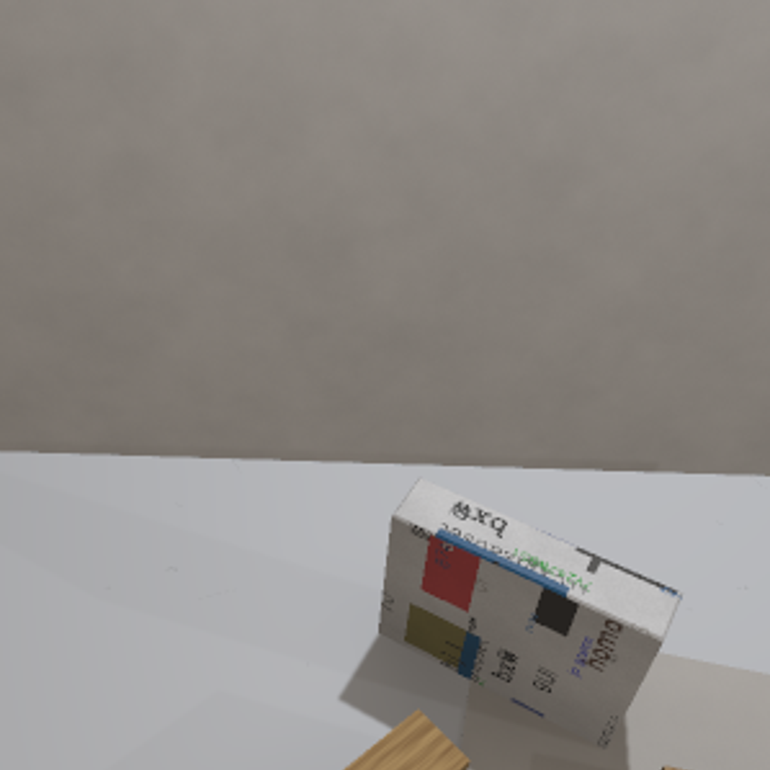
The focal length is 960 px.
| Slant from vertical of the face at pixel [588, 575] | 90° |
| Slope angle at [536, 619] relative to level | 90° |
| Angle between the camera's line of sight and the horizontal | 43° |
